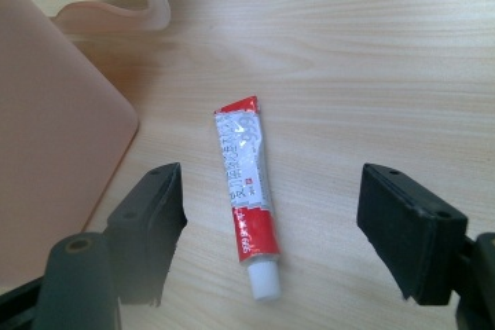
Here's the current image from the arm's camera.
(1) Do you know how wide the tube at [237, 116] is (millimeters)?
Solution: about 22 mm
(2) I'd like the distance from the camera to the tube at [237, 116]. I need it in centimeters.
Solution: about 20.2 cm
